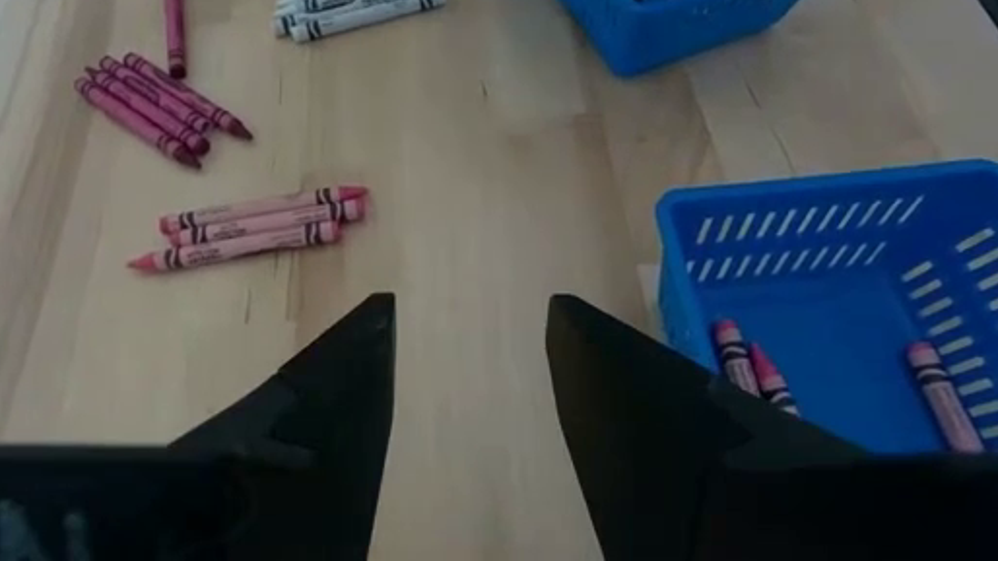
Operator: Which answer, left or right, is the mistaken side of the gripper where the magenta crayon at <107, 103> sits in the camera view?
A: right B: left
Robot: A: right
Operator: A mislabeled point sits on the magenta crayon at <107, 103> although it was supposed to mark the pink crayon at <313, 233>. Is the mistake an offset to the left or right?
A: left B: right
Robot: A: left
Operator: If you had to point to where the maroon crayon at <171, 125> is, would you point right or left of centre?
A: left B: right
Robot: A: left
Operator: Which side of the photo, top or bottom, should a crop start from so that the pink crayon at <313, 233> disappears before the maroon crayon at <171, 125>?
A: bottom B: top
Robot: A: bottom
Operator: After rotating the image 180 degrees, would the maroon crayon at <171, 125> be shown lower than the pink crayon at <313, 233>?
A: yes B: no
Robot: A: yes
